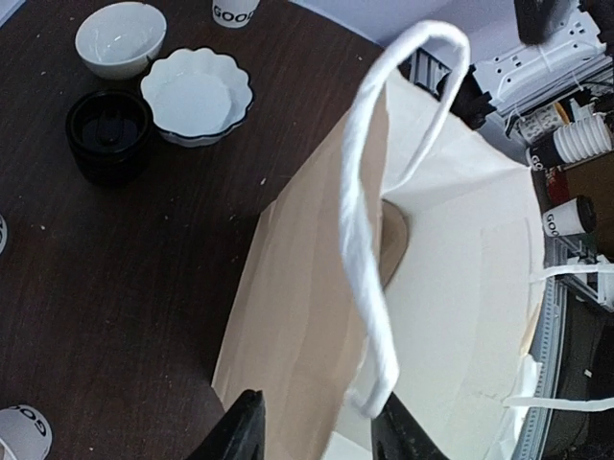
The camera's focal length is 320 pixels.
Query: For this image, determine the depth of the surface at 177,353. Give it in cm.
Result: 31.0 cm
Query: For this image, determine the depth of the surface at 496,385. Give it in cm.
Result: 15.5 cm
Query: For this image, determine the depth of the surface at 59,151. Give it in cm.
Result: 29.3 cm
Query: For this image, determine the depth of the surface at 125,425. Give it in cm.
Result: 26.8 cm
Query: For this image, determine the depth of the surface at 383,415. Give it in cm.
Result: 7.6 cm
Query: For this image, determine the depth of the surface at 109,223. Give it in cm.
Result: 30.7 cm
